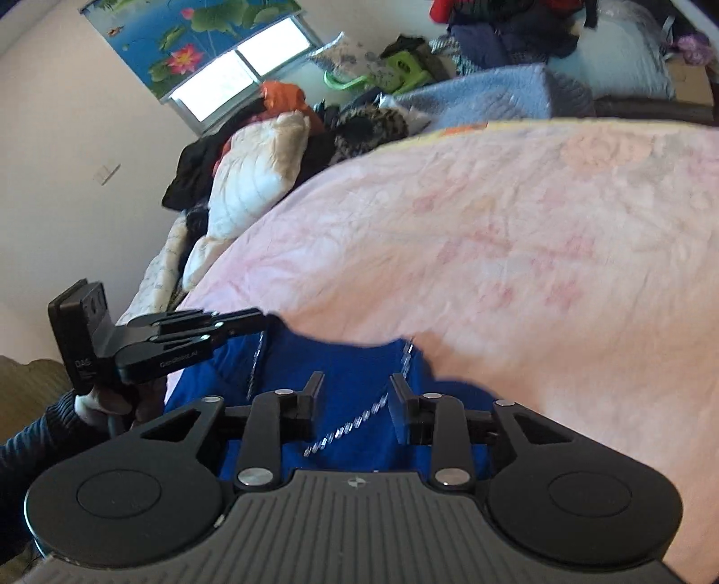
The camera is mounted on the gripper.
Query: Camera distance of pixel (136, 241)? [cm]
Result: It's 175.6 centimetres away.
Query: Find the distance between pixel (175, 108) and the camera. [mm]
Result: The depth is 1630 millimetres.
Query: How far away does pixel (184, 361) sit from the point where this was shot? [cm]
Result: The camera is 24.2 centimetres from pixel (184, 361).
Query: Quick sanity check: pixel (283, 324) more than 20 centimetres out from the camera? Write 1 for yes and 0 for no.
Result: 1
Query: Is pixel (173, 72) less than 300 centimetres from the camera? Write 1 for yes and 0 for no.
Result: 1
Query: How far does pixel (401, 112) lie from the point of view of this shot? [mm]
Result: Roughly 596 millimetres from the viewpoint.
